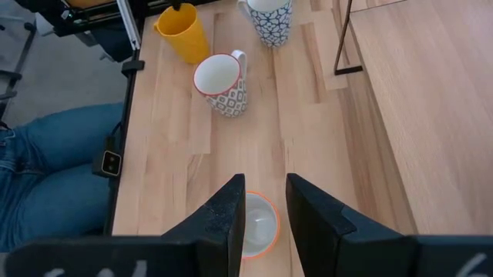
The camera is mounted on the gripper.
Prompt: Please indicate whether the robot's gripper is to the left or right of the blue-patterned mug @ (267,12) in the image.
Response: left

Prompt: Is your hand currently to the right of the white handle @ (239,54)?
Response: yes

Prompt: With respect to the picture, does the white handle @ (239,54) head down or up to reach the blue-patterned mug @ (267,12)?
Response: up

